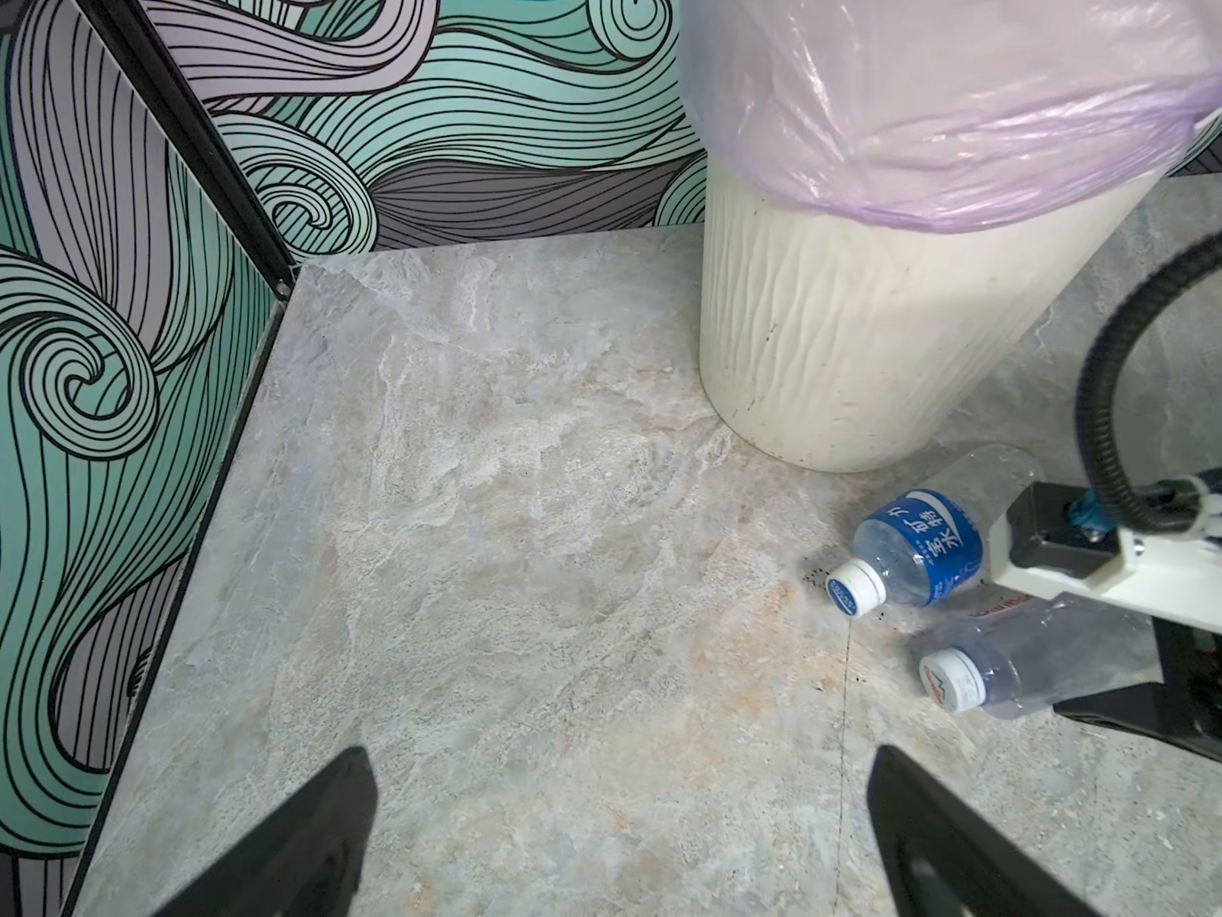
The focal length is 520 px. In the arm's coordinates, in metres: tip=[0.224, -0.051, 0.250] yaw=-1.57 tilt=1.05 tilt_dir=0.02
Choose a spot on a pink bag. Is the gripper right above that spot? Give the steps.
Pink bag: at (970, 104)
Going straight down, the gripper lands at: (633, 816)
Offset right in the picture ≈ 0.136 m
Offset up in the picture ≈ 0.204 m
Picture right, in the arm's axes = (cos(yaw), sin(yaw)) = (cos(-1.57), sin(-1.57)) = (0.001, -1.000)
Picture up, in the arm's axes = (-sin(yaw), cos(yaw)) = (1.000, 0.001)
Move = offset right × picture right + offset up × picture up = 0.136 × (0.001, -1.000) + 0.204 × (1.000, 0.001) = (0.204, -0.136) m
Target = tip + move = (0.224, -0.051) + (0.204, -0.136) = (0.428, -0.187) m
Distance to move = √(0.204² + (-0.136)²) = 0.245 m
Lined up (within 0.02 m)? 0.245 ≥ 0.02, so no
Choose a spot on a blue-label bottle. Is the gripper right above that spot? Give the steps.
Blue-label bottle: at (919, 543)
Going straight down, the gripper lands at: (633, 816)
Offset right in the picture ≈ 0.182 m
Offset up in the picture ≈ 0.130 m
Picture right, in the arm's axes = (cos(yaw), sin(yaw)) = (cos(-1.57), sin(-1.57)) = (0.001, -1.000)
Picture up, in the arm's axes = (-sin(yaw), cos(yaw)) = (1.000, 0.001)
Move = offset right × picture right + offset up × picture up = 0.182 × (0.001, -1.000) + 0.130 × (1.000, 0.001) = (0.130, -0.182) m
Target = tip + move = (0.224, -0.051) + (0.130, -0.182) = (0.354, -0.233) m
Distance to move = √(0.130² + (-0.182)²) = 0.224 m
Lined up (within 0.02 m)? 0.224 ≥ 0.02, so no
